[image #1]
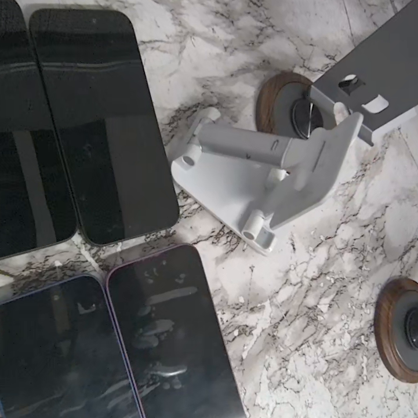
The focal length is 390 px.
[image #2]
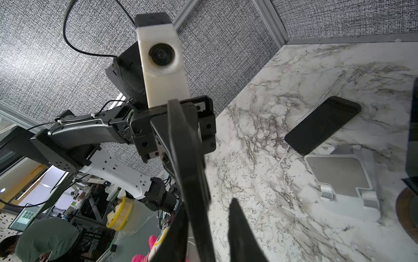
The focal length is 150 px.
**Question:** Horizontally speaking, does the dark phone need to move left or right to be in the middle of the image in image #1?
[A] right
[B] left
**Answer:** A

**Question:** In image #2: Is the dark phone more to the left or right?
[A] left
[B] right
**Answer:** B

